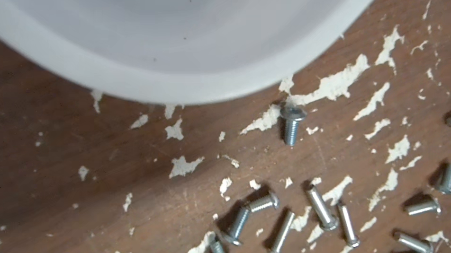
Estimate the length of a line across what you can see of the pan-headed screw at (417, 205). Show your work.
True span ~ 1.7 cm
Edge pixels: (405, 207), (439, 204)
Span in the image = sqrt((439 - 405)**2 + (207 - 204)**2) = 34 px
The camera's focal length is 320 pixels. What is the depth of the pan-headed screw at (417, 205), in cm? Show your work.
Depth = focal length * true span / span in the image = 320 * 1.7 / 34 = 16.0 cm
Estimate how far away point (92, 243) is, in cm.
13.0
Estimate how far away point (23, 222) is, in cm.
12.1
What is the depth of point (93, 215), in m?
0.128
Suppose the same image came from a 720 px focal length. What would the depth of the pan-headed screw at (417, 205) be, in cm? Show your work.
Depth = focal length * true span / span in the image = 720 * 1.7 / 34 = 36.0 cm
